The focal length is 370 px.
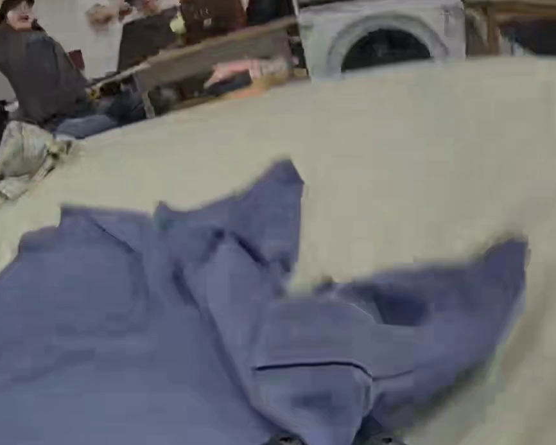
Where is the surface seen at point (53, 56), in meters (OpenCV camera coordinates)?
(-1.169, -0.864, 1.559)

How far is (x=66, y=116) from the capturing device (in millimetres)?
1635

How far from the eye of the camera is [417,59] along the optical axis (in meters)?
1.24

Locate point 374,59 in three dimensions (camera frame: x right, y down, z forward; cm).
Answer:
(35.1, -63.6, 129.0)

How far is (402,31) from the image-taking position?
3.890 feet

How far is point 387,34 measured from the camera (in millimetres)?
1216

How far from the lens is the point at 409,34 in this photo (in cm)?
118.5

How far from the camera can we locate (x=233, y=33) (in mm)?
1331

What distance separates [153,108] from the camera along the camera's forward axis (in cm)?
184.2

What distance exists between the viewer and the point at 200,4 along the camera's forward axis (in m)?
1.27

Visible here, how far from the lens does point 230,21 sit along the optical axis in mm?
1322
